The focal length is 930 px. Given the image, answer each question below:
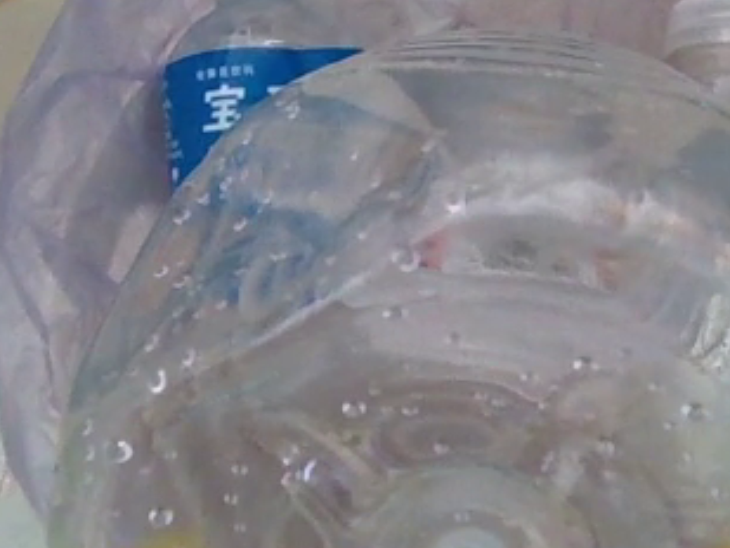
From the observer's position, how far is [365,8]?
11.62 inches

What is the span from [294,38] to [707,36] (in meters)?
0.122

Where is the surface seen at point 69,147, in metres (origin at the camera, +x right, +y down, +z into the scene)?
(-0.077, -0.033, 0.250)

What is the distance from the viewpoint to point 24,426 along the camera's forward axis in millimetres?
210

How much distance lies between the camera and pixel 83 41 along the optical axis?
10.37 inches

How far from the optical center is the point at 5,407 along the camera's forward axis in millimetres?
213

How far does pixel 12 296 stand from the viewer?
0.224 metres

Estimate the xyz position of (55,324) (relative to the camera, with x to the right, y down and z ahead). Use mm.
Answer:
(-72, 12, 225)

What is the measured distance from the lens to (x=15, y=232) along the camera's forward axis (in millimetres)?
233

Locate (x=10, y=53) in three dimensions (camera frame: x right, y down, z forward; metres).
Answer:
(-0.222, -0.139, 0.602)

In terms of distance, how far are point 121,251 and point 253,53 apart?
2.59 inches

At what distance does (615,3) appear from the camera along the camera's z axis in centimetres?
30.4

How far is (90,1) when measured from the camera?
0.888ft

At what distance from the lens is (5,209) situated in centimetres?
23.5
